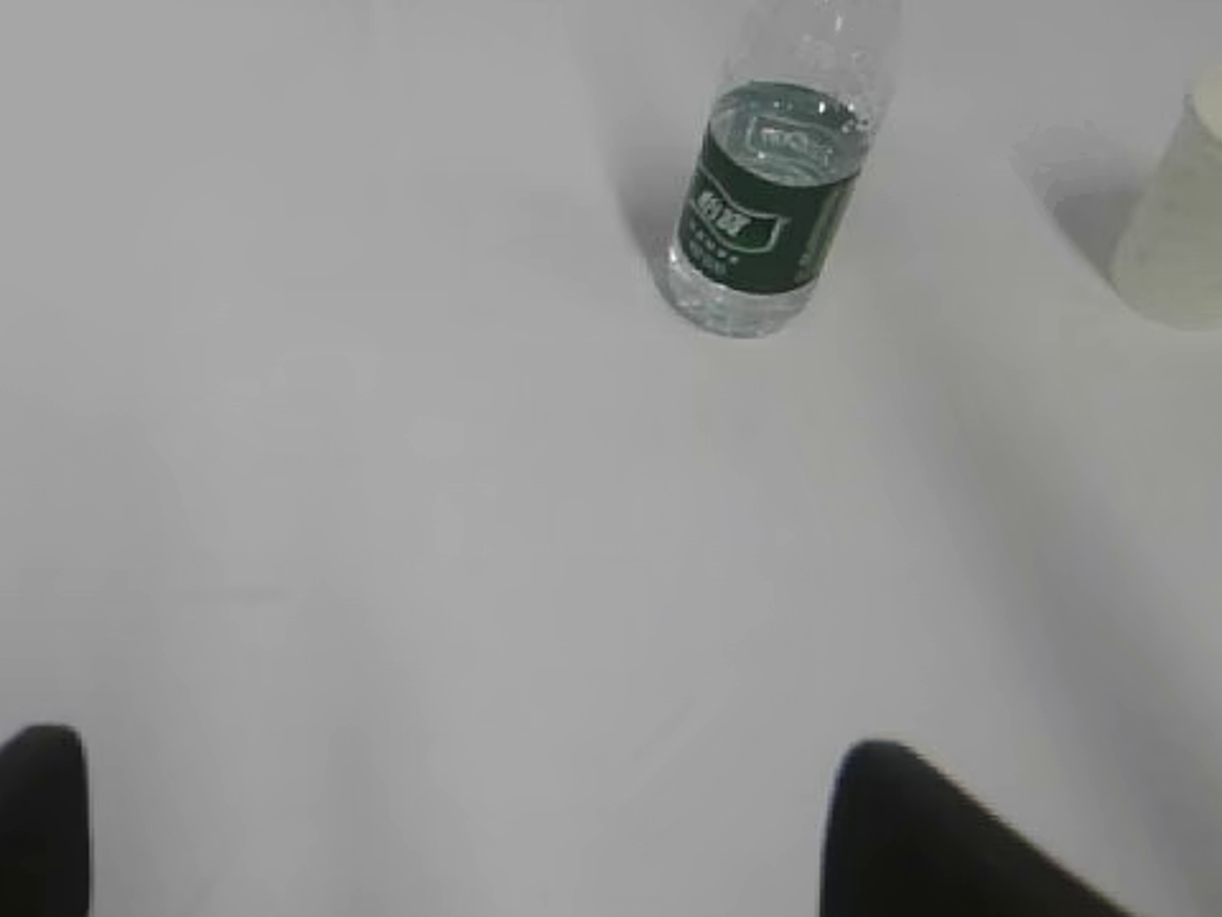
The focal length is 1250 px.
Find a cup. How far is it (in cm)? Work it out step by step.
Location: (1187, 271)
Opposite edges: (1187, 100), (1187, 327)
Size in the image = 327 - 100 = 227 px
Actual size ≈ 9.5 cm
Depth = focal length * actual size / size in the image = 1250 * 9.5 / 227 = 52.3 cm
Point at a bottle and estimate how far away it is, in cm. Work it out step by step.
Location: (800, 105)
Opposite edges: (727, 76), (871, 134)
Size in the image = sqrt((871 - 727)^2 + (134 - 76)^2) = 155 px
Actual size ≈ 5.3 cm
Depth = focal length * actual size / size in the image = 1250 * 5.3 / 155 = 42.7 cm
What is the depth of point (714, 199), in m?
0.46
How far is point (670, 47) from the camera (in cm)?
63.8
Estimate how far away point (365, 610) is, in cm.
41.1
